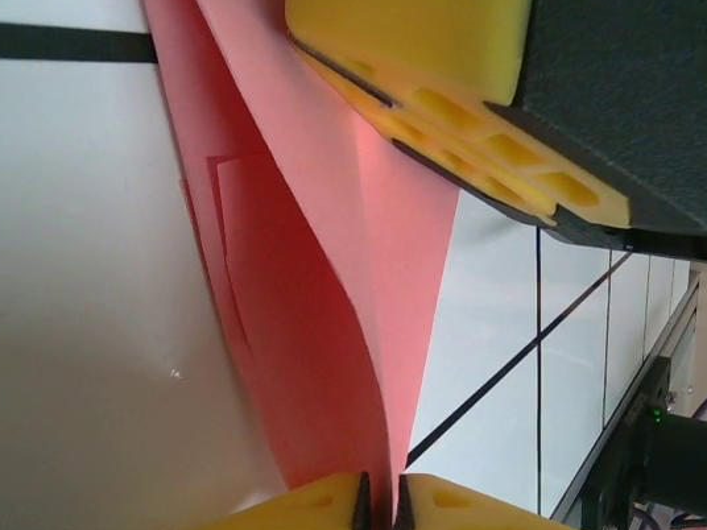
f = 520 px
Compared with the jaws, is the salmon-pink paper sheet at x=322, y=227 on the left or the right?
left

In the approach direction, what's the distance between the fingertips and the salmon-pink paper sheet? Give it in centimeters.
2.5

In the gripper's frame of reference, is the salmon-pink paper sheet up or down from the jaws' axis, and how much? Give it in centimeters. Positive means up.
4.2

